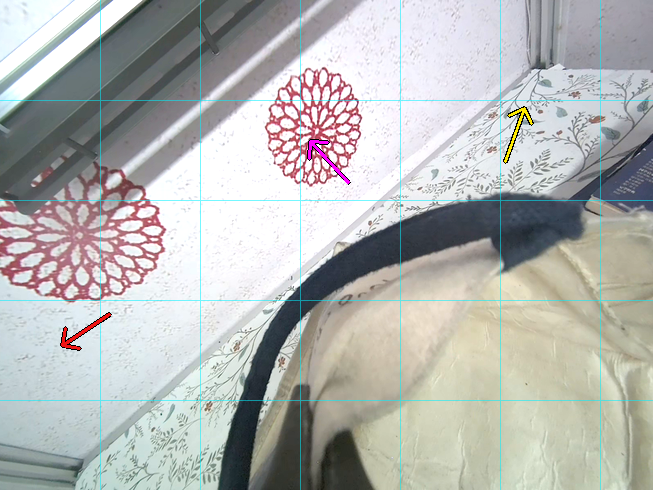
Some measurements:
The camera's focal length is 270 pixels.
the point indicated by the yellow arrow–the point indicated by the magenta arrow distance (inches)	14.8
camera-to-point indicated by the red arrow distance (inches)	17.0
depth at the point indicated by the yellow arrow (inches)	18.8
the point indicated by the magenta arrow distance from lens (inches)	17.6
